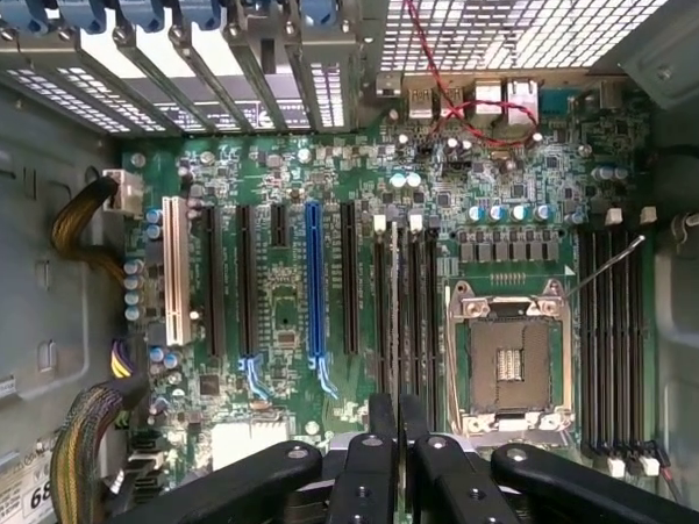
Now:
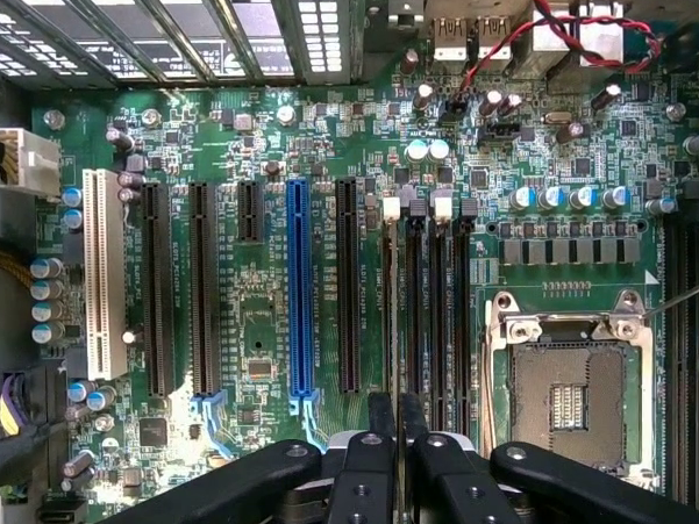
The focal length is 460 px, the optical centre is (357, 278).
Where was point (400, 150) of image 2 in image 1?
[386, 180]
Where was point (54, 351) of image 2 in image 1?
[138, 327]
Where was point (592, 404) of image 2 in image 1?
[527, 363]
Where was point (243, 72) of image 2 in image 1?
[273, 124]
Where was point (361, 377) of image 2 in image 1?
[359, 342]
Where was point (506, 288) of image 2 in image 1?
[464, 279]
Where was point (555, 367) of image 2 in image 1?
[499, 336]
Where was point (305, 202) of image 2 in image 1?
[319, 218]
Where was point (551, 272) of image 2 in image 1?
[497, 267]
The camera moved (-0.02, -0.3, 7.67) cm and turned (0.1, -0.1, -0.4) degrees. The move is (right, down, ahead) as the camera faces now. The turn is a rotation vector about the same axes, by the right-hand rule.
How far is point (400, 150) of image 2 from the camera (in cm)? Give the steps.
Match in image 1: (386, 180)
Lens distortion: small
With the camera's turn undone = (386, 180) rotated by (-0.1, 0.1, 0.4) degrees = (387, 181)
Shift in y = 181 - 150 = 31 px
Pixels from centre = 181 - 278 = -97 px
Depth = (focal length * move down - pixels from centre * move ahead) / shift = (460 * (-0.3) - (-97) * 7.67) / 31 = (-138 - (-743.99)) / 31 = 605.99 / 31 = 19.5 cm
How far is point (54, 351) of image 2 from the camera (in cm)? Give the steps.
Match in image 1: (138, 327)
Lens distortion: small
With the camera's turn undone = (138, 327) rotated by (-0.1, 0.1, 0.4) degrees = (139, 326)
Shift in x = 139 - 54 = 85 px
Pixels from centre = 139 - 357 = -218 px
Depth = (focal length * move right - pixels from centre * move ahead) / shift = (460 * (-0.02) - (-218) * 7.67) / 85 = (-9.2 - (-1672.06)) / 85 = 1662.86 / 85 = 19.6 cm
